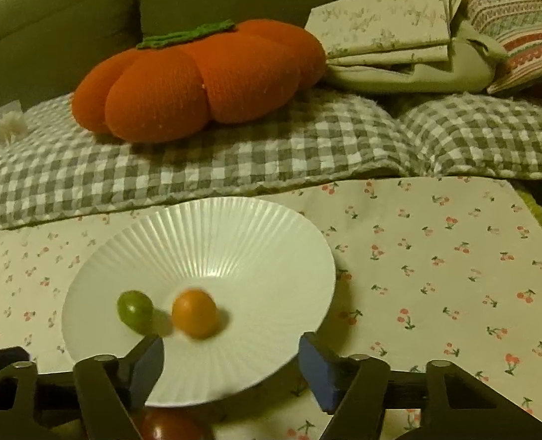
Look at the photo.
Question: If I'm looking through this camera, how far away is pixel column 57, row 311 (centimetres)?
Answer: 30 cm.

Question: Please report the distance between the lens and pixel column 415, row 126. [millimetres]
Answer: 492 mm.

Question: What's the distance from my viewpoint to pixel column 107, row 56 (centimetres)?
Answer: 83 cm.

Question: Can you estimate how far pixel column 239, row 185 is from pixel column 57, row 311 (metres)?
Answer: 0.23 m.

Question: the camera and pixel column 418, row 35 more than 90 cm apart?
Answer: No.

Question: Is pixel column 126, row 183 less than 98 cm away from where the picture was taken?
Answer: Yes.

